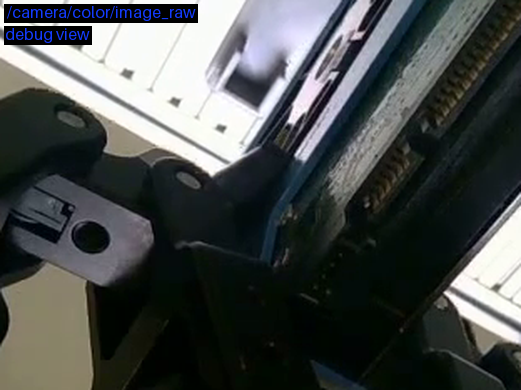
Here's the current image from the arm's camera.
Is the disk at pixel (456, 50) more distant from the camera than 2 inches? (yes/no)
Yes.
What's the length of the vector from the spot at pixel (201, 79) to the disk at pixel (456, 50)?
15.9 inches.
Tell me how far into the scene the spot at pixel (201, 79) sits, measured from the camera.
19.5 inches.
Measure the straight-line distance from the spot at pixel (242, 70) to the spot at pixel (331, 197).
14.4 inches.
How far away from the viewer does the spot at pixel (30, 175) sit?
3.8 inches.
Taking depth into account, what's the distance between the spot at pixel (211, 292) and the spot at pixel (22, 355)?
75.2 inches.
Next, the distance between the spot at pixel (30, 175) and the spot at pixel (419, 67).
2.5 inches.
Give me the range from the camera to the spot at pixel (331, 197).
4.7 inches.
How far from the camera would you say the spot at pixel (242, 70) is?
18.7 inches.
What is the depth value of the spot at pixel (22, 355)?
72.1 inches.
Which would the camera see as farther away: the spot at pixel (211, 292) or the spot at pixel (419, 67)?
The spot at pixel (419, 67).
